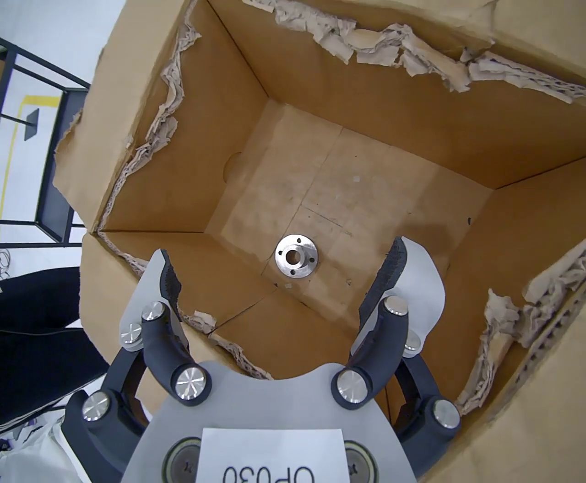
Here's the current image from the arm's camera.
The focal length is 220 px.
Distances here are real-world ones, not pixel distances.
The distance from point x=320, y=324 to point x=369, y=11 is 27.8 centimeters.
Of point x=225, y=235 and point x=102, y=58, nearest the camera position is point x=102, y=58.
The camera sees point x=499, y=207 at a depth of 19.2 centimeters.
Between point x=306, y=124 and point x=369, y=11, the greater distance from the camera belongs to point x=306, y=124.
Relative to the camera, point x=239, y=260 sits at a depth of 31.7 centimeters.
